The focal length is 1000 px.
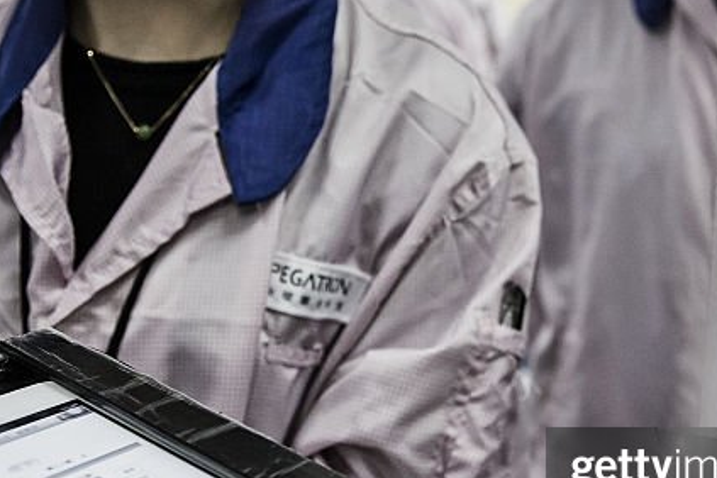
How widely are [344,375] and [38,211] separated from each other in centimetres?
32

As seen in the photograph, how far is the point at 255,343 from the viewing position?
34.6 inches

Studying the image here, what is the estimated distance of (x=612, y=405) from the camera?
154 centimetres

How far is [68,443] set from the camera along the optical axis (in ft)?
2.16

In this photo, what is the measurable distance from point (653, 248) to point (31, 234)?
3.06ft

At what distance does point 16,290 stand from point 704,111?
1053 mm

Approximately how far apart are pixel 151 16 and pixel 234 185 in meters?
0.24

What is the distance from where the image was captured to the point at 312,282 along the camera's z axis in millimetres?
900

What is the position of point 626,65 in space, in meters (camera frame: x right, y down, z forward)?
(0.42, -0.27, 1.59)

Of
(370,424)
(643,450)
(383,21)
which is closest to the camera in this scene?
(643,450)

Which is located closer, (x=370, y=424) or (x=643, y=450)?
(x=643, y=450)

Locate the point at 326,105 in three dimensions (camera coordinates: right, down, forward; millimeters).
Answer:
(-30, -125, 955)

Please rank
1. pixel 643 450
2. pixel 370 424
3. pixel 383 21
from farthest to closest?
pixel 383 21 > pixel 370 424 > pixel 643 450

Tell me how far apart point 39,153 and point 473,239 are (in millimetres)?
415

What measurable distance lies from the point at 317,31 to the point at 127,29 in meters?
0.20

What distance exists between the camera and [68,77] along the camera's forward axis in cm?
102

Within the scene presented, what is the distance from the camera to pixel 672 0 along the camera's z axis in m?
1.58

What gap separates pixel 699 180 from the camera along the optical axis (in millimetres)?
1489

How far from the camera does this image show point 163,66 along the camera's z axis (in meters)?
1.00

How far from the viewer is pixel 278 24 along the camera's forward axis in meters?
0.98

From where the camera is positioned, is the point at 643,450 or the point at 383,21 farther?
the point at 383,21

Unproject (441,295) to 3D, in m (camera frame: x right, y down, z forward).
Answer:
(0.08, 0.05, 0.93)

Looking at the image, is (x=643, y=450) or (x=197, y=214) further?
(x=197, y=214)
